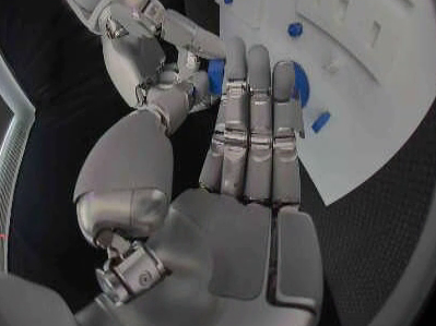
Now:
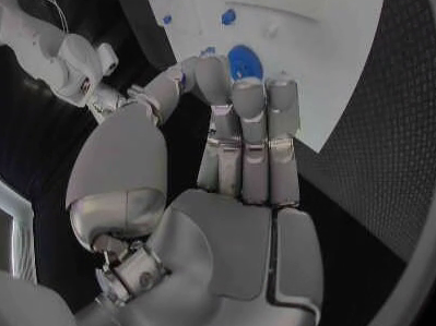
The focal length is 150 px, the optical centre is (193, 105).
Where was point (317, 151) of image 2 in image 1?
[326, 204]
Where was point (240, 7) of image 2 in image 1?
[311, 26]
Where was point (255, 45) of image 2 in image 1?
[310, 71]
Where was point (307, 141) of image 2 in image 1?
[321, 188]
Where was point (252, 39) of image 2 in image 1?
[310, 64]
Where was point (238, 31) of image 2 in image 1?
[299, 48]
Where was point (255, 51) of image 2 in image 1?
[308, 77]
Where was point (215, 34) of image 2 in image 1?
[273, 38]
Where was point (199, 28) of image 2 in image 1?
[258, 25]
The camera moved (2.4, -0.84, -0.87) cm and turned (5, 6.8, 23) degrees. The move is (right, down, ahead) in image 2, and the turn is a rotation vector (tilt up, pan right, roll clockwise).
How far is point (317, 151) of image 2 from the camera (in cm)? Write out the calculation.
Match in image 1: (326, 204)
Lens distortion: too large to triangulate
Depth by eye ~ 18.1 cm
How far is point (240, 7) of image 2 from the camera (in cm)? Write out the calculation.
Match in image 1: (311, 26)
Lens distortion: too large to triangulate
Depth by eye ~ 16.1 cm
